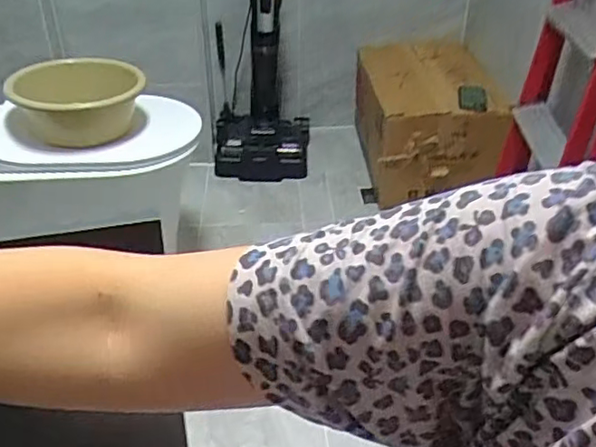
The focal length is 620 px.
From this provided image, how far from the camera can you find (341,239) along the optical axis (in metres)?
0.280

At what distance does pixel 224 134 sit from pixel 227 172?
7.83 inches

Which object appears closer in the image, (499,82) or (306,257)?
(306,257)

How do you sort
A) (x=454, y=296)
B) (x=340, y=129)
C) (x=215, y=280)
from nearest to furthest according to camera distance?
(x=454, y=296)
(x=215, y=280)
(x=340, y=129)

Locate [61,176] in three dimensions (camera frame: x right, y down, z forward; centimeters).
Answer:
(-47.0, -9.3, 122.2)

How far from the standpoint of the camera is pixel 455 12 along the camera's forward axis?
6.524 ft

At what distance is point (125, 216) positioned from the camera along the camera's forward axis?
1774 mm

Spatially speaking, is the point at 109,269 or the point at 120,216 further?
the point at 120,216

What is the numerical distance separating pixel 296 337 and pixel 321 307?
0.059 ft

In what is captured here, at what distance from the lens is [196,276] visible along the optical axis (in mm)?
318

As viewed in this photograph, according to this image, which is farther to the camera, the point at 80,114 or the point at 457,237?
the point at 80,114

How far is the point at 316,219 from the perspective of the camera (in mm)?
1856

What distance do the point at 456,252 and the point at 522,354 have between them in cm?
4.7

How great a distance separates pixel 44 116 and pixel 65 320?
95.3 cm

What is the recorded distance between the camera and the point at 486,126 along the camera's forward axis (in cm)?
159.6

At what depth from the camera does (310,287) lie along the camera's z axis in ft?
0.884

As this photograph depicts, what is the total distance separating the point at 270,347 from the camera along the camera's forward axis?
0.275m

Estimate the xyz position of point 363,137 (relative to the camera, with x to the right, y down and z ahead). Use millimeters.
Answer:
(217, -285, 2032)

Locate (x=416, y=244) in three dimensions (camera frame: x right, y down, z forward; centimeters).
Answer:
(5.0, 0.9, 25.9)

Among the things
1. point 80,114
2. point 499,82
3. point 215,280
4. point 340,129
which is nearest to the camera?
point 215,280

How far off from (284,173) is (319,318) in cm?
167.4

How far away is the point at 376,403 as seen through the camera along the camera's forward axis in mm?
283

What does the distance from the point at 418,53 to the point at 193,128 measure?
2.696ft
